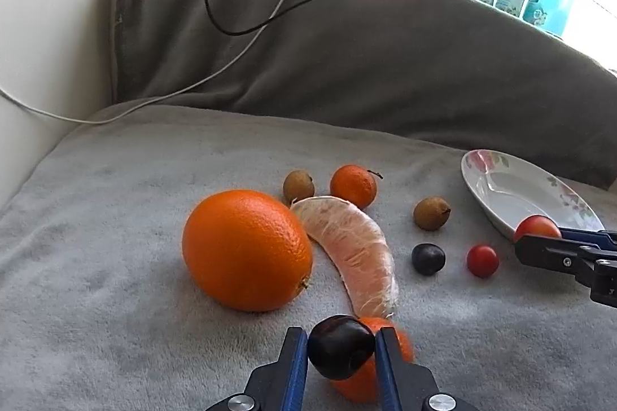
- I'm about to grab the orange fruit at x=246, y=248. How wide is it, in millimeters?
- Probably around 63 millimeters.
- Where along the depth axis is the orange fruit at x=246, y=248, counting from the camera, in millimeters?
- Maybe 163 millimeters.
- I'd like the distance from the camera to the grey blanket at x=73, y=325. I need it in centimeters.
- Somewhere near 14.8 centimeters.
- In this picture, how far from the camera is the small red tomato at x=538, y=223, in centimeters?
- The camera is 19.5 centimeters from the small red tomato at x=538, y=223.
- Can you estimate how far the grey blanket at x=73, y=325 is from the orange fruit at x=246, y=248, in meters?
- Close to 0.113 meters.
